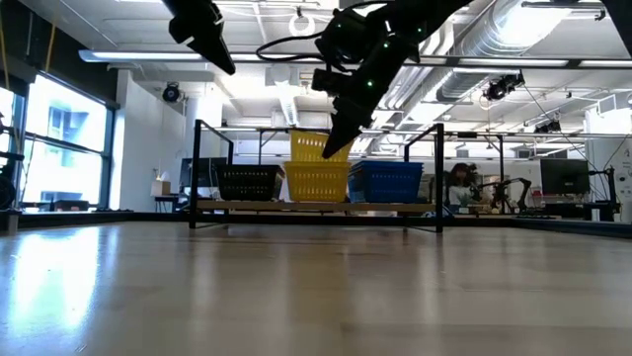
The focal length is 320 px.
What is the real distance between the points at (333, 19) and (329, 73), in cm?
10.2
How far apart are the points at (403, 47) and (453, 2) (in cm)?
9.7
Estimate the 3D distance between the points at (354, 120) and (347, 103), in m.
0.025
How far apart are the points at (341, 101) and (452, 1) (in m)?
0.228
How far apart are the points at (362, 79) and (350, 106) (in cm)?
8.1
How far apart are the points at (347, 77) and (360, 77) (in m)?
0.021
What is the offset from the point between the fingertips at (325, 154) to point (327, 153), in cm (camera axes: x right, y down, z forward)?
0.3, -0.1, -0.6
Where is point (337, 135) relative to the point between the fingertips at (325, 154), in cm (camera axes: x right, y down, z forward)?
1.9, -2.9, -2.2
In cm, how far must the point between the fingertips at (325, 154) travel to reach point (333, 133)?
4.4
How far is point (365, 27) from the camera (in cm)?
49.9
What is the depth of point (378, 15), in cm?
48.0
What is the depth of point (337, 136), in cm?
53.0
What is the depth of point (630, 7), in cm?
39.8
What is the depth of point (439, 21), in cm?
49.8
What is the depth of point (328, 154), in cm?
54.6
